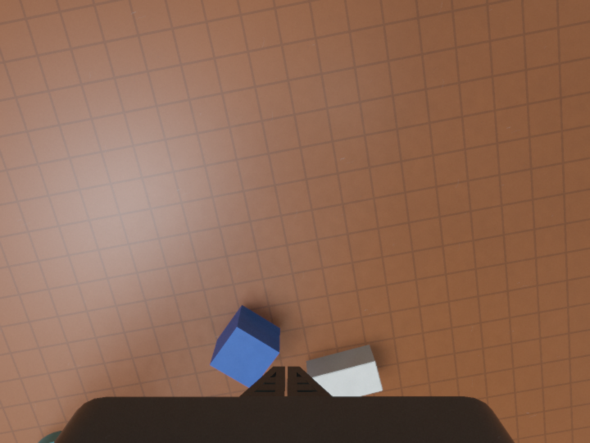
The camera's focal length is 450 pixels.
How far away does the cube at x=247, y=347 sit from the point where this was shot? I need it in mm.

411 millimeters

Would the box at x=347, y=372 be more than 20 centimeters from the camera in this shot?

Yes

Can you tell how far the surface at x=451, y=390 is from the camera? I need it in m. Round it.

0.48 meters

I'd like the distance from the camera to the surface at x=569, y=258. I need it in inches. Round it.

18 inches

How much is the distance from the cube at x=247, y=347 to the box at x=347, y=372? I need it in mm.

103 millimeters

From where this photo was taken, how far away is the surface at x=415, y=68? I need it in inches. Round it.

16 inches

